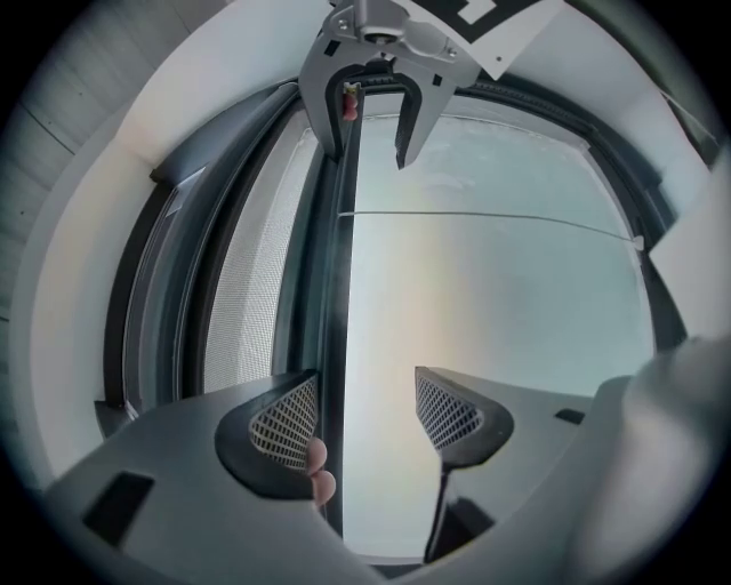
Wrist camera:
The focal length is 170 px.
Input: What distance is the spot at <383, 353> from the camera at? Report lengths in centimetres. Tell me briefly.
Output: The spot at <383, 353> sits about 16.2 cm away.
Input: From the spot at <382, 191>, how far is the spot at <481, 226>? Report lengths in centimetres. Tell me briefly.
Output: The distance is about 13.8 cm.
Input: Estimate how far the spot at <491, 323> lies from the spot at <433, 221> in the physical scene. Report lengths in centimetres. Tell me briefly.
Output: Around 13.4 cm, point to point.
Input: From the camera's point of view, is the spot at <382, 191> or the spot at <371, 354> farther away? Tell me briefly.
Output: My answer is the spot at <382, 191>.
Input: What is the distance between the camera and the spot at <481, 226>? Report lengths in centimetres. Tell me briefly.
Output: Approximately 18.2 cm.
Input: What's the z-distance of the spot at <491, 323> from the camera? Report lengths in centimetres. Tell me briefly.
Output: Looks like 15.2 cm.
Input: Give me the range from the camera to the spot at <433, 221>. Report lengths in centimetres. Tell me briefly.
Output: Estimated at 19.3 cm.
